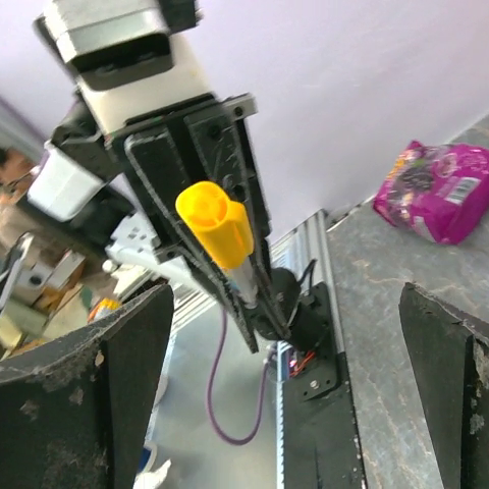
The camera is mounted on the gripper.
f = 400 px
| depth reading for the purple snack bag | 52.3 cm. |
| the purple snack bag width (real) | 15.2 cm. |
